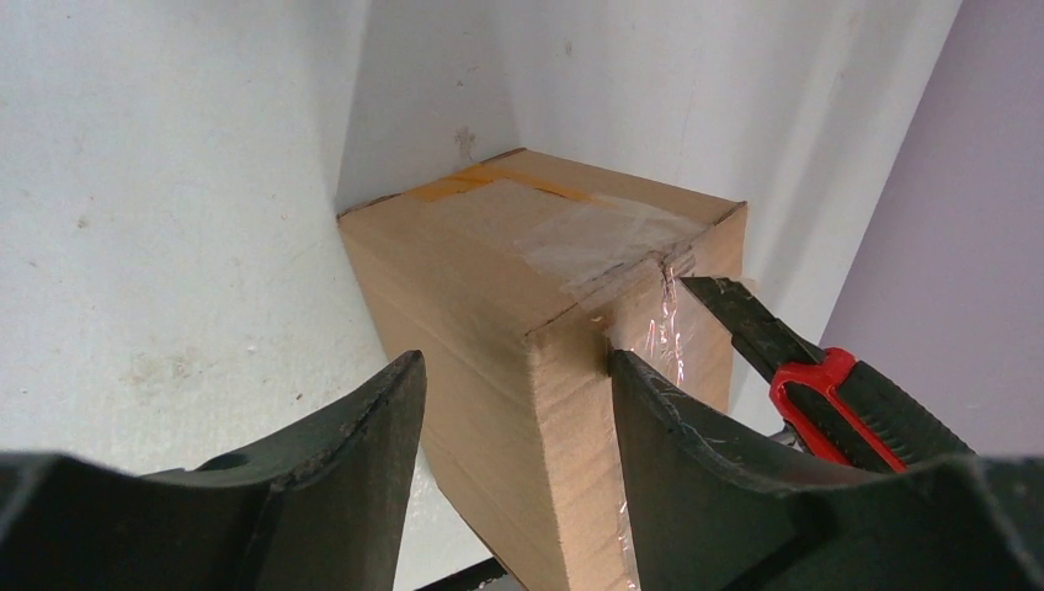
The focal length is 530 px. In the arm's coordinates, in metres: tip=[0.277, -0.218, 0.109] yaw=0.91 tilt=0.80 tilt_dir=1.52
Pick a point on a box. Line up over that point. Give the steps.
Box: at (520, 259)
Where the gripper would land: (517, 359)
Gap right in the image ≈ 0.014 m
Gap up in the image ≈ 0.021 m
Image right, in the arm's axes = (cos(yaw), sin(yaw)) = (cos(0.91), sin(0.91)) = (0.614, 0.790)
Image up, in the arm's axes = (-sin(yaw), cos(yaw)) = (-0.790, 0.614)
Move = gap right * image right + gap up * image up = 0.014 * (0.614, 0.790) + 0.021 * (-0.790, 0.614) = (-0.008, 0.024) m
New position = tip + move = (0.277, -0.218) + (-0.008, 0.024) = (0.269, -0.194) m
Length of the move = sqrt((-0.008)^2 + 0.024^2) = 0.025 m
Lined up already (within 0.02 m)? 0.025 >= 0.02, so no
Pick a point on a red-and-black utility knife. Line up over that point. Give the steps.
Red-and-black utility knife: at (861, 425)
Where the gripper would land: (517, 359)
Gap right in the image ≈ 0.047 m
Gap up in the image ≈ -0.002 m
Image right, in the arm's axes = (cos(yaw), sin(yaw)) = (cos(0.91), sin(0.91)) = (0.614, 0.790)
Image up, in the arm's axes = (-sin(yaw), cos(yaw)) = (-0.790, 0.614)
Move = gap right * image right + gap up * image up = 0.047 * (0.614, 0.790) + (-0.002) * (-0.790, 0.614) = (0.030, 0.036) m
New position = tip + move = (0.277, -0.218) + (0.030, 0.036) = (0.307, -0.182) m
Length of the move = sqrt(0.030^2 + 0.036^2) = 0.047 m
Lined up already (within 0.02 m)? 0.047 >= 0.02, so no
